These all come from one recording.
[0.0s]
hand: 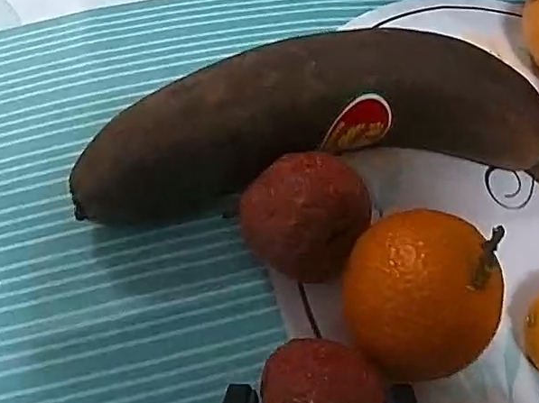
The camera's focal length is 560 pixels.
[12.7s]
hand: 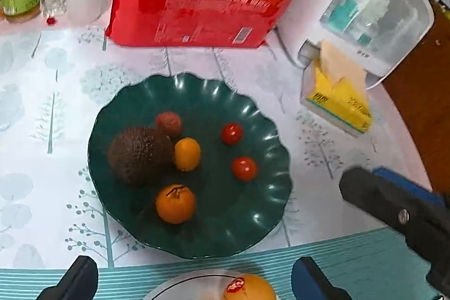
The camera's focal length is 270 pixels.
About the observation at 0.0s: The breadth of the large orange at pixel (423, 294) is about four centimetres.
